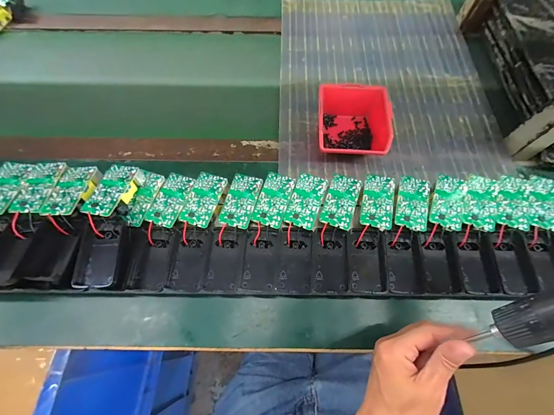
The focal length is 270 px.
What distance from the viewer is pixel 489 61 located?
576mm

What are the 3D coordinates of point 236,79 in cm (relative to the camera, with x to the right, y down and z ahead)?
(-8.7, -27.6, 58.9)

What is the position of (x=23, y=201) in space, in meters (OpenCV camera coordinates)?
(-0.303, -0.007, 0.328)

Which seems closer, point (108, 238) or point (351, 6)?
point (108, 238)

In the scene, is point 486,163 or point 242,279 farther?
point 486,163

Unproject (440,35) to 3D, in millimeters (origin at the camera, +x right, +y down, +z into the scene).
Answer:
(355, -373, 594)

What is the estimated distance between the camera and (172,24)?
2.040 feet

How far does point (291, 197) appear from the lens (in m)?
0.370

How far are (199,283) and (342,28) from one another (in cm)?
60.8

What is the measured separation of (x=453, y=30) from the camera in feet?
1.952

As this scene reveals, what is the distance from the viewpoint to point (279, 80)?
550mm

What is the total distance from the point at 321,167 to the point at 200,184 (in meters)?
0.207

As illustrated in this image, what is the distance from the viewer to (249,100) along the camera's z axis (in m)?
0.576

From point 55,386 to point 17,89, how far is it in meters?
0.573

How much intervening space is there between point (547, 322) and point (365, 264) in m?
0.173

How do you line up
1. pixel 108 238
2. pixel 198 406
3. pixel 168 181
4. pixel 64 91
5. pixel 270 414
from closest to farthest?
pixel 108 238
pixel 168 181
pixel 270 414
pixel 64 91
pixel 198 406

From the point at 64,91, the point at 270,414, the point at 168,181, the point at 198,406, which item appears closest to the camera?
the point at 168,181

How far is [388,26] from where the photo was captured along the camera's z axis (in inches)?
23.96

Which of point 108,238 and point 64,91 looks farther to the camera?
point 64,91

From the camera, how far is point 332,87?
46.7 cm

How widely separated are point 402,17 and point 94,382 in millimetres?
940

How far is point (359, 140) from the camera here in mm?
482

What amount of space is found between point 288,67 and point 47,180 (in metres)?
0.456
